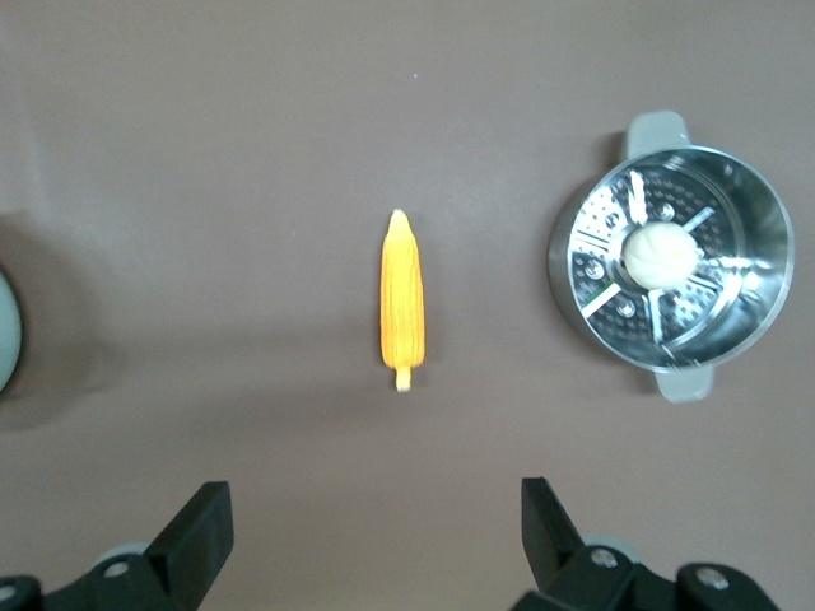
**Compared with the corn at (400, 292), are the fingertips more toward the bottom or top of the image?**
Bottom.

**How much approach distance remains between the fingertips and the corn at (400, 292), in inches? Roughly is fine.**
Approx. 15 inches.

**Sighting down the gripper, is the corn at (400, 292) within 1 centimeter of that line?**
Nope.

